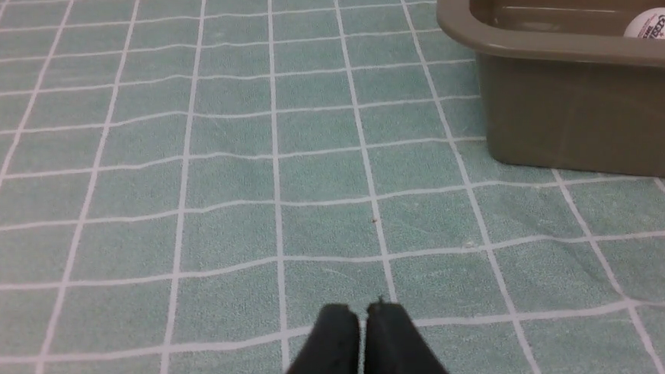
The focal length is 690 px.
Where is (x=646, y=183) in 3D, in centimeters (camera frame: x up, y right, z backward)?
(0.2, 15.4, -33.7)

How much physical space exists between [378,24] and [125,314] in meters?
0.265

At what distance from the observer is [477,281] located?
29.7 cm

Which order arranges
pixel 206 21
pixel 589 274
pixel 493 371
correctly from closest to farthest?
pixel 493 371, pixel 589 274, pixel 206 21

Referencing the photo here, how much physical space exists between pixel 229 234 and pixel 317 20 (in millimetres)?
204

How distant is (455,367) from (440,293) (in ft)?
0.119

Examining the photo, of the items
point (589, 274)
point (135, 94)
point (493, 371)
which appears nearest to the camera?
point (493, 371)

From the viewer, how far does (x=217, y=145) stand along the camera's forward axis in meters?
0.372

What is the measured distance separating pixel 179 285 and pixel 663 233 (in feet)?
0.719

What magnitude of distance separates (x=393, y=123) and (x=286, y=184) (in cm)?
7.5

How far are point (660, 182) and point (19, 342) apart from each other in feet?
0.984

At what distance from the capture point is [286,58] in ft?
1.432

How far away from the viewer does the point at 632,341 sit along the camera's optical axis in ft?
0.890

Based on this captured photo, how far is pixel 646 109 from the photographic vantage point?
298mm

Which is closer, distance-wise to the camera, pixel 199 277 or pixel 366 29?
pixel 199 277

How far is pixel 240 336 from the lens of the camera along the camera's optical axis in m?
0.280

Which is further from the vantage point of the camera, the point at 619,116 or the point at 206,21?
the point at 206,21

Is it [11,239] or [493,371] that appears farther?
[11,239]

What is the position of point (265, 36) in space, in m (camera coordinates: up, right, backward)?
(0.100, -0.044, -0.457)

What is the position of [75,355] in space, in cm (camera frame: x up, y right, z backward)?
(-6.7, -10.1, -27.6)

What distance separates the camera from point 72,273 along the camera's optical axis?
0.308 m

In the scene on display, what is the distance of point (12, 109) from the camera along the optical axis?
15.95 inches

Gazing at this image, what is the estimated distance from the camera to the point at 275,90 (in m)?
0.411
